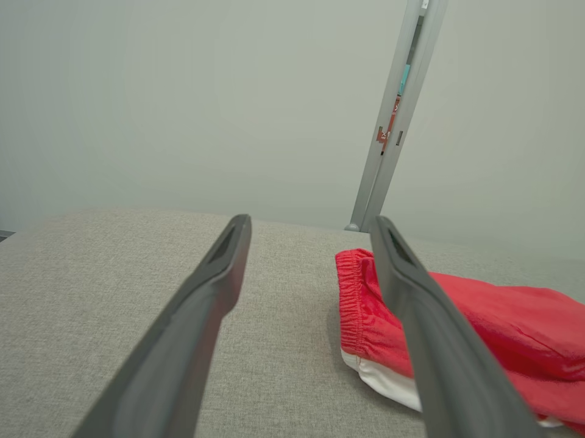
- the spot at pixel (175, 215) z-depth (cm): 45.1
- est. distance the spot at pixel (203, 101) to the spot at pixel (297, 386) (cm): 62.5
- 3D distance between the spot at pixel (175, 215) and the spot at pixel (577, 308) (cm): 50.3
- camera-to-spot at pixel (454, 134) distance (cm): 69.6
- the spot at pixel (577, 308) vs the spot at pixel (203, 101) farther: spot at pixel (203, 101)
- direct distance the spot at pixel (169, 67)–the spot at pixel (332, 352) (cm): 65.6
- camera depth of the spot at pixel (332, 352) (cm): 26.1
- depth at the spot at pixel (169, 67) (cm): 63.3
